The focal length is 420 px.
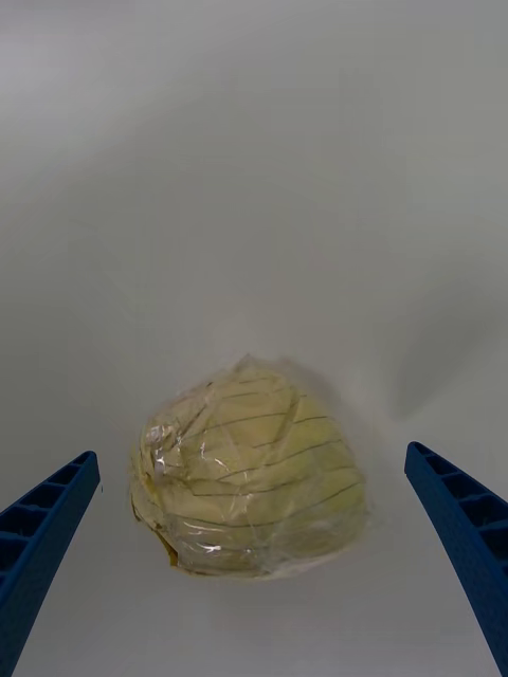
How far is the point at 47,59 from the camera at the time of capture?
0.188 m

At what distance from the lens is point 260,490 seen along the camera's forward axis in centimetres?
10.0

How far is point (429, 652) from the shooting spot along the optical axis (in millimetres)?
147

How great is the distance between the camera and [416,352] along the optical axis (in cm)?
15.4

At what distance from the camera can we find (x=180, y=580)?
0.532ft

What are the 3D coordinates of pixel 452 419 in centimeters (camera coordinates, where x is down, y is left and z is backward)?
(2.8, -7.4, -15.1)

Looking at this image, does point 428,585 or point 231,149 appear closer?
point 428,585

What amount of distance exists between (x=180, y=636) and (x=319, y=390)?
11.0 centimetres

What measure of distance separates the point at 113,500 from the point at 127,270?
0.095m

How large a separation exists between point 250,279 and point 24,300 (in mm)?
100

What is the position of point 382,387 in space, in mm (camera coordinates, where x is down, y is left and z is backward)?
(17, -50, -155)

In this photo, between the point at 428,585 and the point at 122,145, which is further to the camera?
the point at 122,145

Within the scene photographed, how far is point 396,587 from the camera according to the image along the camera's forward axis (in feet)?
0.491

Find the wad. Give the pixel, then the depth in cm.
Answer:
(249,475), 10.2 cm

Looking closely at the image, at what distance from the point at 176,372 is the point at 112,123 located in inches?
4.46

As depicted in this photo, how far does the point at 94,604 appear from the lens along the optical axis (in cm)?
16.7

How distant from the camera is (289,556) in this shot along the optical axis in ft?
0.341
